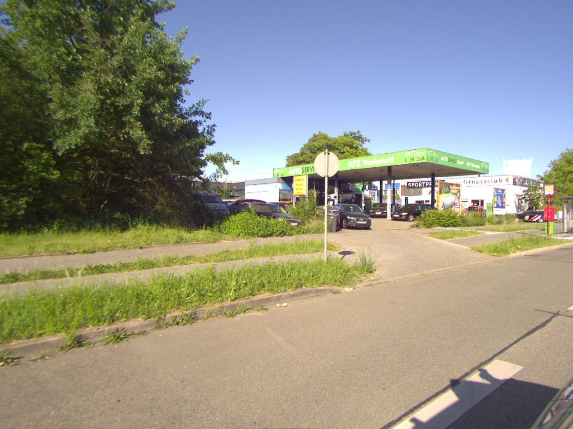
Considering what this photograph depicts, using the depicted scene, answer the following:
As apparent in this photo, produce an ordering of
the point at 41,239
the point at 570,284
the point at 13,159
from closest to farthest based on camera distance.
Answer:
the point at 570,284
the point at 41,239
the point at 13,159

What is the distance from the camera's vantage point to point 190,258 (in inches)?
384

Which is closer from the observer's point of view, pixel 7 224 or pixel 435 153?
pixel 7 224

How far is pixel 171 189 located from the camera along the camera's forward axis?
18.8m

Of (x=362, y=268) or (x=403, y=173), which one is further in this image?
(x=403, y=173)

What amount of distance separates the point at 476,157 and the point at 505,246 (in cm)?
2208

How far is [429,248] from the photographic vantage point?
545 inches

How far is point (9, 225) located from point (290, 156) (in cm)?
5018

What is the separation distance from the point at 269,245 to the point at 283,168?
3057 centimetres

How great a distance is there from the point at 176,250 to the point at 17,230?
502 centimetres

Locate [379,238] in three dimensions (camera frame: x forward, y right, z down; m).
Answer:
(16.60, 4.36, 1.11)

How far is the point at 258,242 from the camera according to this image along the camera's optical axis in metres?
13.9

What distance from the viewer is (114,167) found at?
20.9 m

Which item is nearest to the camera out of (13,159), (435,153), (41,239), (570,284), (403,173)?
(570,284)

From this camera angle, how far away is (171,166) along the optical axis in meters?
16.5

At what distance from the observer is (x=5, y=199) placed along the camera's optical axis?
10.7 metres

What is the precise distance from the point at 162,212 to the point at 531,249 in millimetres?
16306

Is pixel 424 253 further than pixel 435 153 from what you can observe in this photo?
No

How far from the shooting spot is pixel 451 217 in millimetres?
27467

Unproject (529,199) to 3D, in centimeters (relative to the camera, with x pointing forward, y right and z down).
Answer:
(4992, 3437, -201)

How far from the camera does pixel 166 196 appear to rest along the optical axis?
18.1m

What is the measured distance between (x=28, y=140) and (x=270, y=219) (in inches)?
382

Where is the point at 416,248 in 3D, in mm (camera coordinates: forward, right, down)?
(13614, 4997, 1276)
